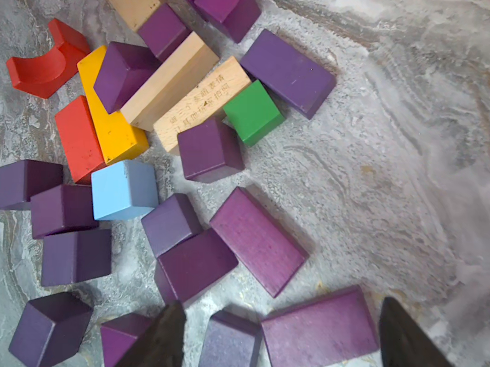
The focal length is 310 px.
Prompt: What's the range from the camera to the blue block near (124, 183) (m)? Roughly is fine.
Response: 0.20 metres

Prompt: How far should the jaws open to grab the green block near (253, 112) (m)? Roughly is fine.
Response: 0.03 metres

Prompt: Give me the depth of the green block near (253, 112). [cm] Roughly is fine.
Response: 20 centimetres

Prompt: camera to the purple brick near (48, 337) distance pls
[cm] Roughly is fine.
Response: 20 centimetres

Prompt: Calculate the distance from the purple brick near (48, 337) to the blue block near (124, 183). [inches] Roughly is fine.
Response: 4 inches

